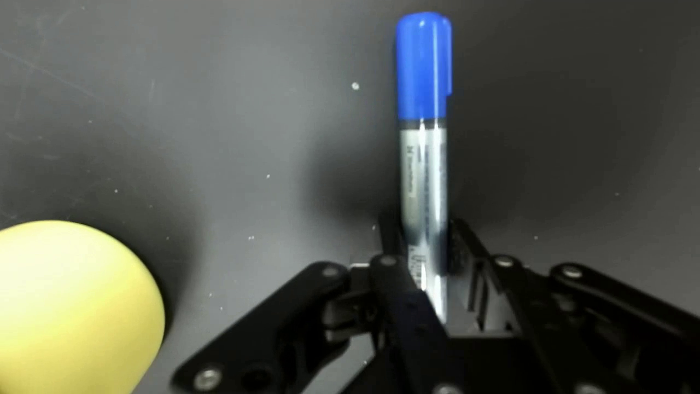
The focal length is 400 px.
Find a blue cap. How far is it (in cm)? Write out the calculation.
Position in the image: (424, 28)
Opposite edges: (396, 67), (451, 64)
Span in the image = sqrt((451 - 396)^2 + (67 - 64)^2) = 55 px
True span: about 1.9 cm
Depth = focal length * true span / span in the image = 400 * 1.9 / 55 = 13.8 cm
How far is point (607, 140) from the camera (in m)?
0.162
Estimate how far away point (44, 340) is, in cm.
11.8
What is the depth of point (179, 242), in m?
0.178
